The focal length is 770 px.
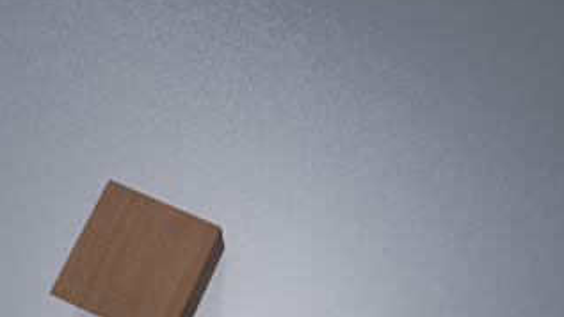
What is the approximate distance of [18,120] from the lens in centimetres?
24.4

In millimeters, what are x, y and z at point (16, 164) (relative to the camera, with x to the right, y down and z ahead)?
(-81, 2, 240)

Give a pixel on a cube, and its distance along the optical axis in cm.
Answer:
[141,264], 20.1 cm

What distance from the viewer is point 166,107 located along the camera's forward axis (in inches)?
9.74

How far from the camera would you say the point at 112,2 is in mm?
257

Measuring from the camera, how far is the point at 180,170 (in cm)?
24.2

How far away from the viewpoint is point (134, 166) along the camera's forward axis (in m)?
0.24

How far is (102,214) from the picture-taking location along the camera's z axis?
204 mm

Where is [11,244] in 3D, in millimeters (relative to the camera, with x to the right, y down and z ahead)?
(-80, 25, 234)

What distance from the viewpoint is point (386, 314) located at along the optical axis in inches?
9.12

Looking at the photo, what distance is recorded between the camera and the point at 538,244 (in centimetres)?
23.9
